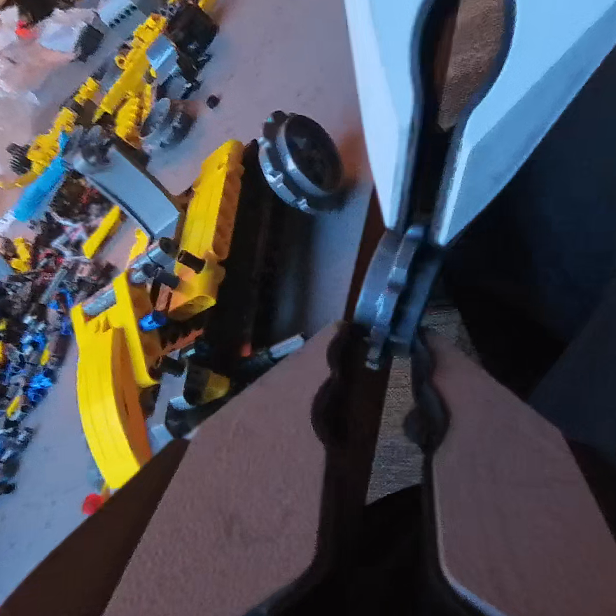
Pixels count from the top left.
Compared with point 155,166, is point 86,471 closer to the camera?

Yes.

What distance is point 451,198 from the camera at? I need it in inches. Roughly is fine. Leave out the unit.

5

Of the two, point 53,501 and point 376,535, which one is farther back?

point 53,501

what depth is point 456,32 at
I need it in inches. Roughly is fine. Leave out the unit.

54

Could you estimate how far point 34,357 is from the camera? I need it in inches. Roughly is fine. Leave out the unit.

14

